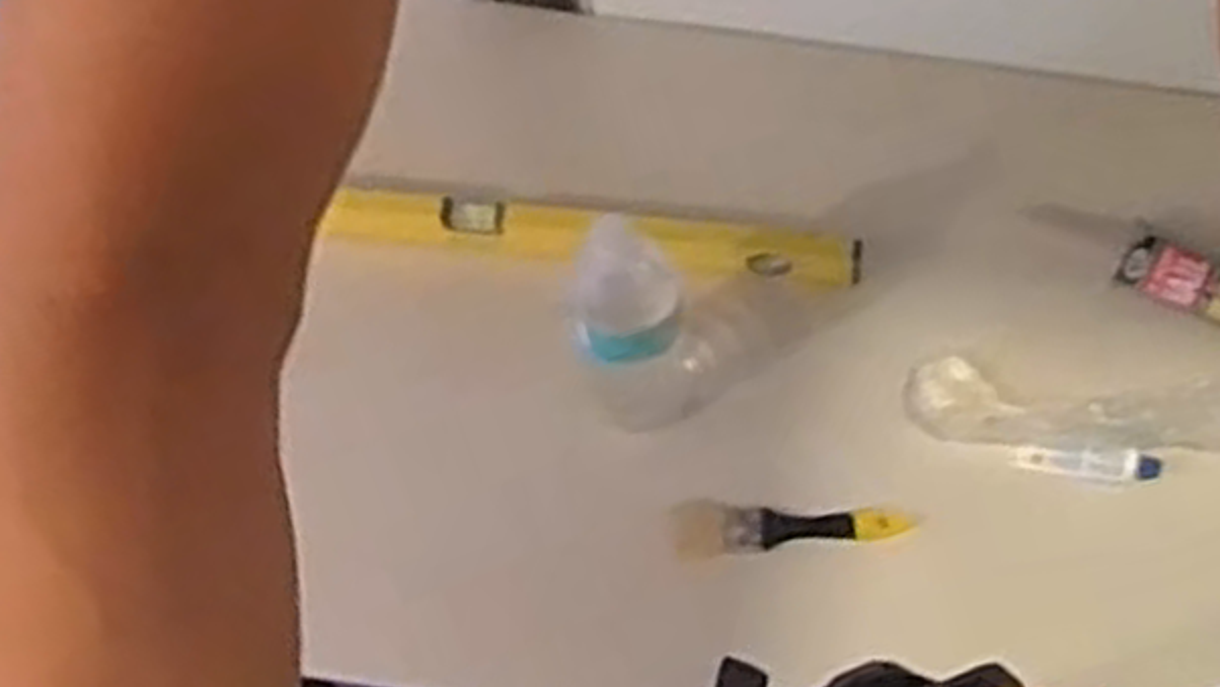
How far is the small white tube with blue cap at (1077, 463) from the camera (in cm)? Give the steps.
Edges: (1012, 463), (1163, 468)
Physical size: about 11.9 cm
Apparent size = sqrt((1163 - 1012)^2 + (468 - 463)^2) = 151 px
Focal length: about 1500 px
Depth = focal length * physical size / apparent size = 1500 * 11.9 / 151 = 118.2 cm
